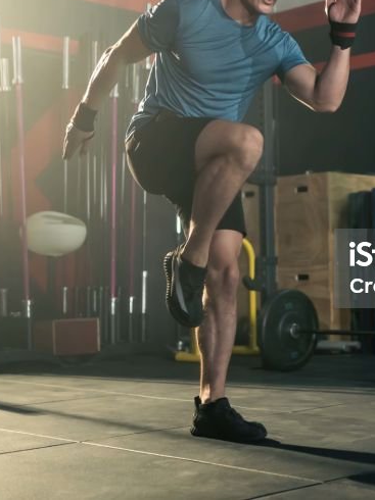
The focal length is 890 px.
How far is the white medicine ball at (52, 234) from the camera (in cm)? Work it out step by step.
Edge pixels: (25, 234), (87, 234)
True span ≈ 37.2 cm
Span in the image = 87 − 25 = 62 px
Depth = focal length × true span / span in the image = 890 × 37.2 / 62 = 534.0 cm
